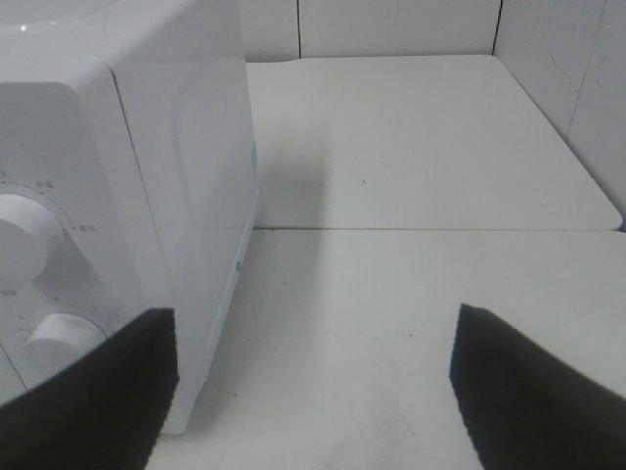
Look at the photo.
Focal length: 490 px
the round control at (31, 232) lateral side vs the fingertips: left
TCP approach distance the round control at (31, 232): 100mm
